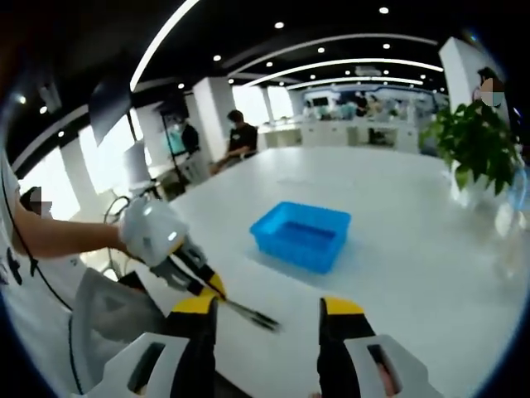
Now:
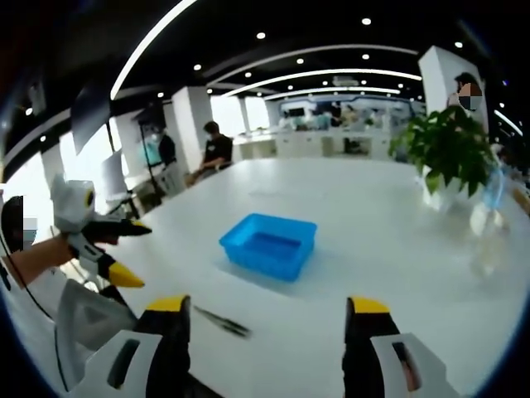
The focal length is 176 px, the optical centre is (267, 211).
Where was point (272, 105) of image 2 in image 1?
[295, 95]
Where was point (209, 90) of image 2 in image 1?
[231, 80]
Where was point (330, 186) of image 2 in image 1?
[359, 176]
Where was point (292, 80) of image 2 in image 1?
[314, 70]
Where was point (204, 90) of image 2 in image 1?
[226, 80]
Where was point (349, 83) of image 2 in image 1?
[371, 73]
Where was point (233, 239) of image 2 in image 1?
[264, 227]
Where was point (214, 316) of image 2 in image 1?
[243, 308]
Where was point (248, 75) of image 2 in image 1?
[269, 64]
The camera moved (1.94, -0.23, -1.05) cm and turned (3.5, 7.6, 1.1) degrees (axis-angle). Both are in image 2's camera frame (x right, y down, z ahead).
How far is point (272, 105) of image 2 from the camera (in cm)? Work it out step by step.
Same point in image 1: (295, 95)
Lens distortion: too large to triangulate
Estimated depth ≈ 502.2 cm
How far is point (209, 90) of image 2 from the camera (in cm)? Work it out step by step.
Same point in image 1: (231, 80)
Lens distortion: too large to triangulate
Estimated depth ≈ 380.5 cm
